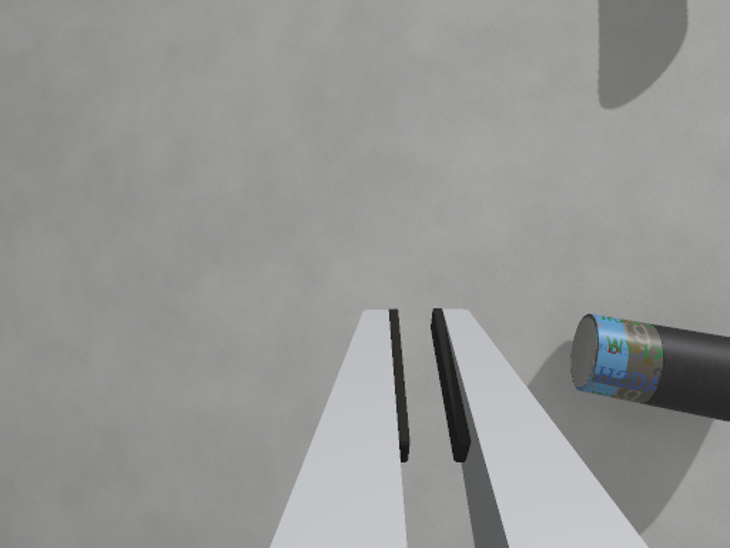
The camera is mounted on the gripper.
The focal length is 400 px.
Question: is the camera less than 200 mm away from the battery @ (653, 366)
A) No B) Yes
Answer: B

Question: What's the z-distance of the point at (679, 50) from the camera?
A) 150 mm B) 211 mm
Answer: A

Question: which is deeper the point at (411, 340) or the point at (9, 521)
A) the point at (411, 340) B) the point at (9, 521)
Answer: B

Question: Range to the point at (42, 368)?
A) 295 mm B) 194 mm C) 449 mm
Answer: B

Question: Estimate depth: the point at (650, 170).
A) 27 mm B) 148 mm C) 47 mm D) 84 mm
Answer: B

